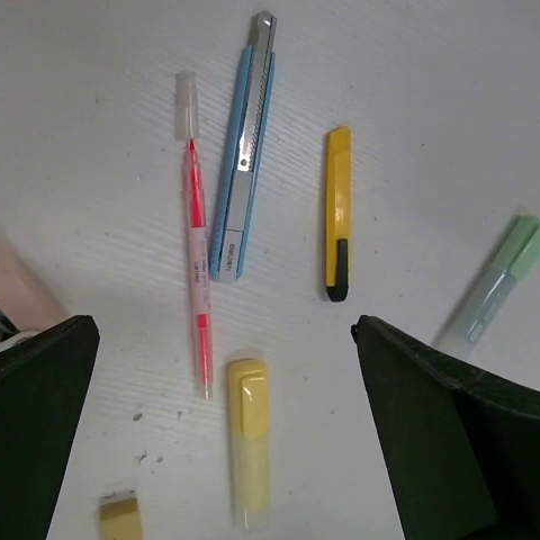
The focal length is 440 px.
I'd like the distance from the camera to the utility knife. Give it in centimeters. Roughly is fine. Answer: 23 cm
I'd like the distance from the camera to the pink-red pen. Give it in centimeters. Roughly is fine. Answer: 24 cm
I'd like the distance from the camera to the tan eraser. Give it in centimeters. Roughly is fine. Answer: 25 cm
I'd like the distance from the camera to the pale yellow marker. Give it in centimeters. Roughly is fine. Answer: 27 cm
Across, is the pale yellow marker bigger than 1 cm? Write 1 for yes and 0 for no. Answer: 1
